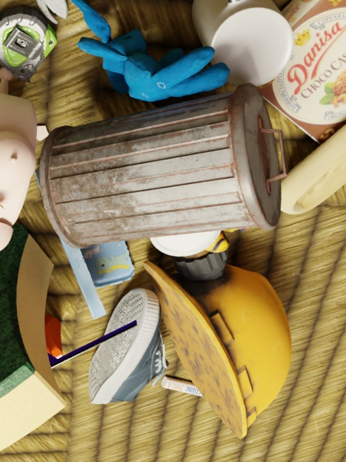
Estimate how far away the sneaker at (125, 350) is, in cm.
90.8
